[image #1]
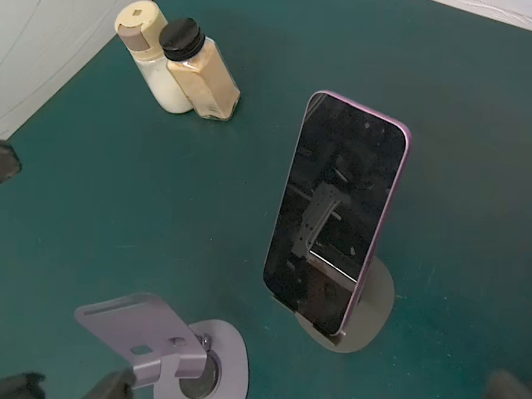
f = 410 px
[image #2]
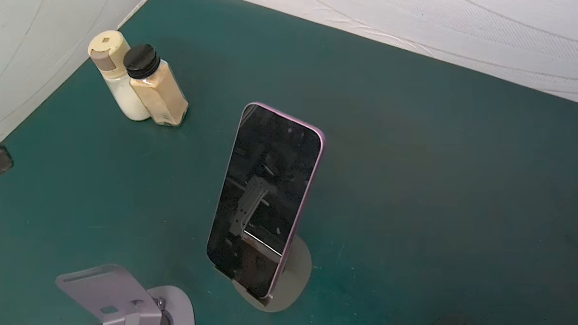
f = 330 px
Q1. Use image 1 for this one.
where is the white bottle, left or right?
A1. Left.

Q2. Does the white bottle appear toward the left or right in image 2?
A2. Left.

